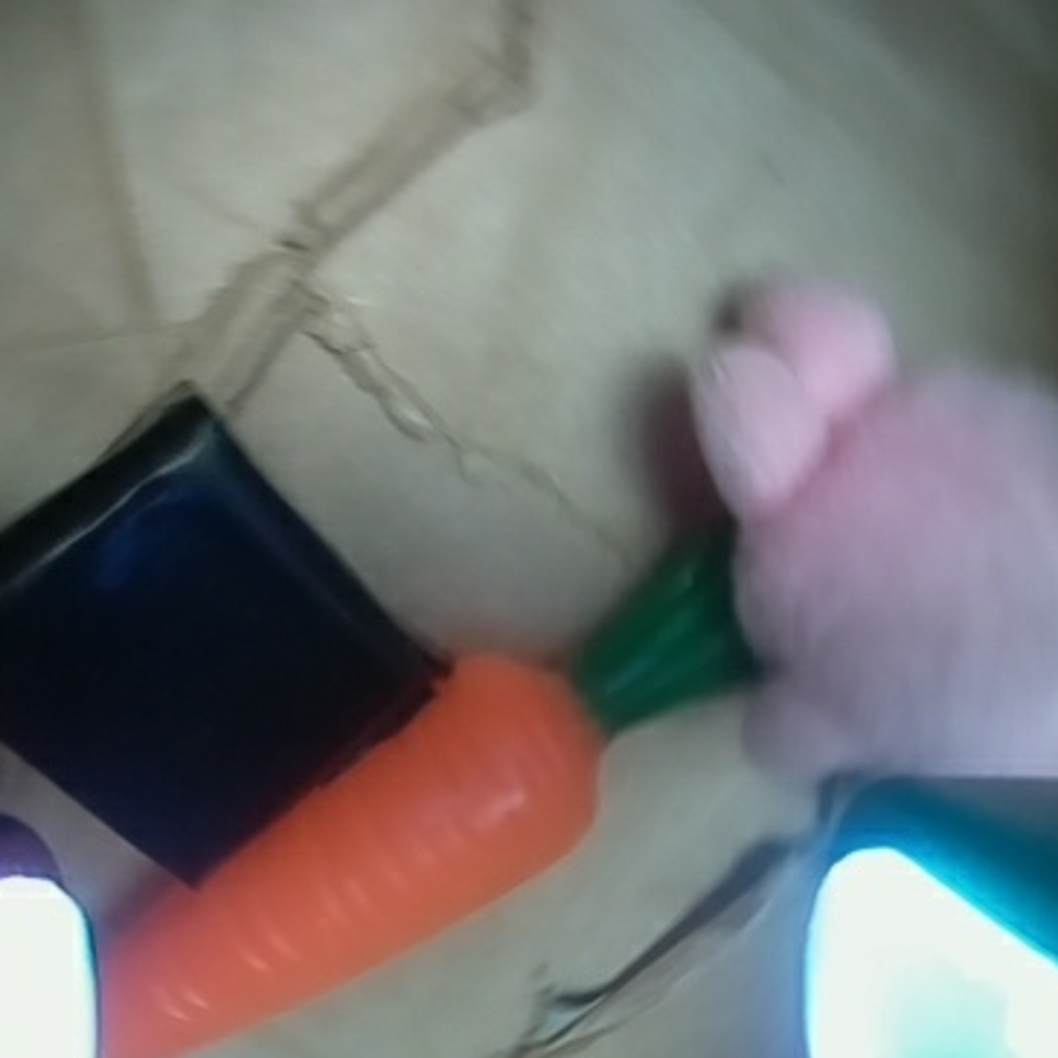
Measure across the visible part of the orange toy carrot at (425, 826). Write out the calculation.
Real size ≈ 2.5 cm
Edge pixels: (369, 755), (486, 903)
Size in the image = √((486 - 369)² + (903 - 755)²) = 189 px
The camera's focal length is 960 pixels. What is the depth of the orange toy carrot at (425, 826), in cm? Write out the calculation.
Depth = focal length × real size / size in the image = 960 × 2.5 / 189 = 12.7 cm
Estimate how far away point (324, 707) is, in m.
0.12
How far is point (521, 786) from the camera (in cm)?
11.7
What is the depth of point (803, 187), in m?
0.12
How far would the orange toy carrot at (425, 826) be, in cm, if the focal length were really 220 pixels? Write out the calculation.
Depth = focal length × real size / size in the image = 220 × 2.5 / 189 = 2.9 cm
